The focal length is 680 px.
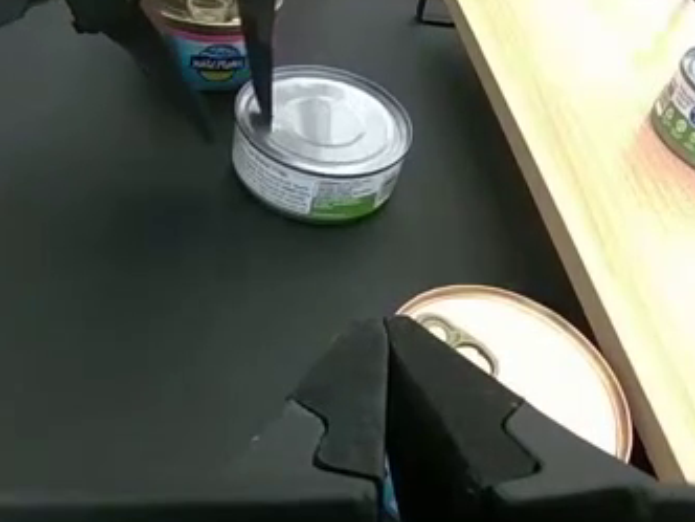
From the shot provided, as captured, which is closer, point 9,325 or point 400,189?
point 9,325

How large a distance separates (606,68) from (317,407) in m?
0.376

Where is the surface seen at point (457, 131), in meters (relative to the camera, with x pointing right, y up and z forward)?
(0.063, 0.075, 0.395)

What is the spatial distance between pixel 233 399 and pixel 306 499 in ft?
0.724

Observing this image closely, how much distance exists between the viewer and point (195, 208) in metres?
0.309

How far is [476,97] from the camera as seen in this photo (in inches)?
16.69

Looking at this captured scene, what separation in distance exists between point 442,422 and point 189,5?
0.331m

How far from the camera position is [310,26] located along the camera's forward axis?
1.450 ft

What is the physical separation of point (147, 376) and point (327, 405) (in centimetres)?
18.8

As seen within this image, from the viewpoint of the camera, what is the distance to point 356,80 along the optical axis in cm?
33.9

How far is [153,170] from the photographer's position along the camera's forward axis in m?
0.321

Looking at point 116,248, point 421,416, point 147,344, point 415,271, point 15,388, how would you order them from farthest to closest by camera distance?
point 415,271 → point 116,248 → point 147,344 → point 15,388 → point 421,416

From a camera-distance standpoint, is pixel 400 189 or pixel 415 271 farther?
pixel 400 189

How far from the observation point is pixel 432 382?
0.083 m

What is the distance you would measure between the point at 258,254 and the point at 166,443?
9.5cm

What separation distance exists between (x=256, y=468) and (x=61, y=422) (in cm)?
19.3

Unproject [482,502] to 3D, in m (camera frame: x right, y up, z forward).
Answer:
(0.012, -0.021, 0.061)

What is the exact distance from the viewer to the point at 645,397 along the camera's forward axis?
235 mm

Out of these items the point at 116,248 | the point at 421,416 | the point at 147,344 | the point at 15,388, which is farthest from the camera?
the point at 116,248

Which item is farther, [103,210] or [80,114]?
[80,114]

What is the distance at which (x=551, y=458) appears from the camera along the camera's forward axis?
65 mm

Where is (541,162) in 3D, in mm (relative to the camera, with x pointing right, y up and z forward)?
(88, 45, 314)

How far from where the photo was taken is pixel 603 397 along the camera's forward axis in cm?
23.3
